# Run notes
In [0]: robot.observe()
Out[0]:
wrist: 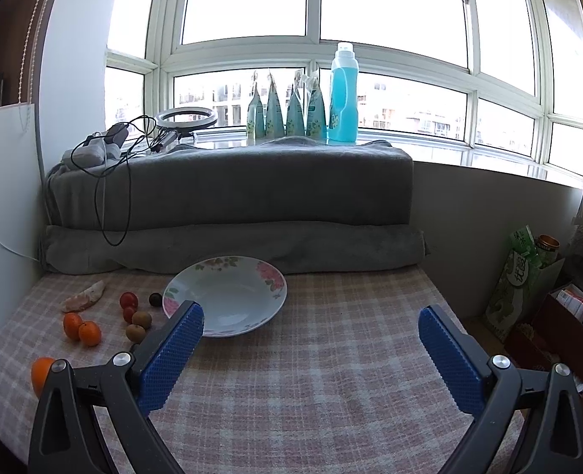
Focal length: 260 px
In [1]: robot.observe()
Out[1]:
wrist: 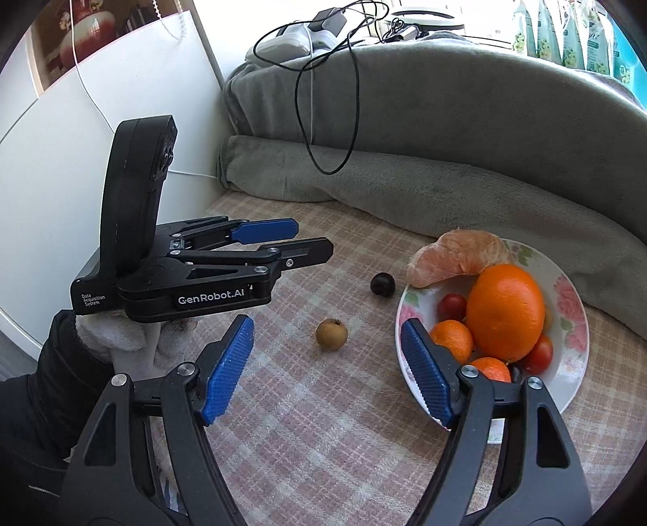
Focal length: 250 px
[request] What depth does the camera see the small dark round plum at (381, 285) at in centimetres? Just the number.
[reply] 22.4
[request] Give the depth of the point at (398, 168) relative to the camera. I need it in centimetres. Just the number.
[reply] 25.3
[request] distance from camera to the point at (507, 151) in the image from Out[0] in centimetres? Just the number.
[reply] 112.9
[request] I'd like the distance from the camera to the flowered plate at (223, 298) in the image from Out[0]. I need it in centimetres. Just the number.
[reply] 37.5
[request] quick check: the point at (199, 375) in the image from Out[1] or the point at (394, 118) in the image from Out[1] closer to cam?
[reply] point at (199, 375) in the image from Out[1]
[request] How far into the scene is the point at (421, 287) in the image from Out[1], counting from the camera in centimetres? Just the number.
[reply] 18.9
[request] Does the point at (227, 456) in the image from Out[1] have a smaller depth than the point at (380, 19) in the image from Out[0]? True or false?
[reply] True
